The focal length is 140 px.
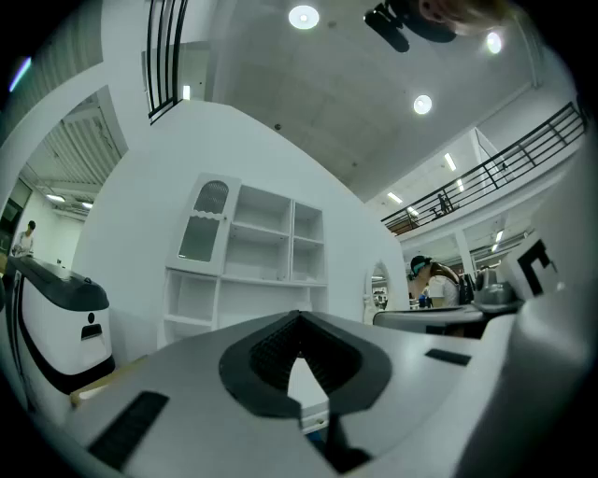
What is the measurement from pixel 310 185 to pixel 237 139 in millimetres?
1012

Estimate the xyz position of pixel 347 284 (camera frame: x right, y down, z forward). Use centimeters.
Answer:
(47.9, 44.2, 131.3)

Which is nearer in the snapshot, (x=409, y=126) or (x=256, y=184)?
(x=256, y=184)

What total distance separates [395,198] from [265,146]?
5218 mm

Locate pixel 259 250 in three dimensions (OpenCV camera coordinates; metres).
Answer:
(-0.297, 0.086, 1.048)

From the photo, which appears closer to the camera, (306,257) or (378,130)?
(306,257)

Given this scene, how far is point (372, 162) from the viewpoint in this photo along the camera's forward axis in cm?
388.2

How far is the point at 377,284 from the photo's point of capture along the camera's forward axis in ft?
4.986

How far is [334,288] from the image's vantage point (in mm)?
1228

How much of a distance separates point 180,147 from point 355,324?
1.787 metres

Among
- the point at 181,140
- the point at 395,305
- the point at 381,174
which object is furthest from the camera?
the point at 381,174

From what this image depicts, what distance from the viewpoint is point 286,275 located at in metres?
0.854

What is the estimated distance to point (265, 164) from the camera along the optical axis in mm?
1387

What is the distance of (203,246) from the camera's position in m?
0.670

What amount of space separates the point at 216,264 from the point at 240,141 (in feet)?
4.751

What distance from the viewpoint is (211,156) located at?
112.6 centimetres

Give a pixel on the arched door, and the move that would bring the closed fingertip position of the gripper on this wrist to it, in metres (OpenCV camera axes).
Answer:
(204, 224), offset (-0.538, -0.138, 0.597)

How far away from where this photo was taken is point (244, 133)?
4.738ft
